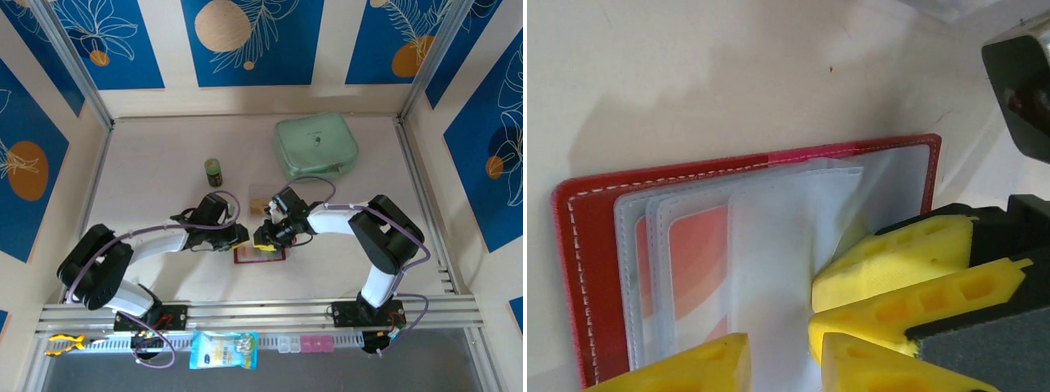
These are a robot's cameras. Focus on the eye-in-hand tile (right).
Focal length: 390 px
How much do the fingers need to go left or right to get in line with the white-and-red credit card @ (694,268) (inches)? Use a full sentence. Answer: To line the gripper up with the white-and-red credit card @ (694,268), it needs to move 1.0 inches to the left.
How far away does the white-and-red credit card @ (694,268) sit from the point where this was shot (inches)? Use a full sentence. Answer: The white-and-red credit card @ (694,268) is at a depth of 4.3 inches.
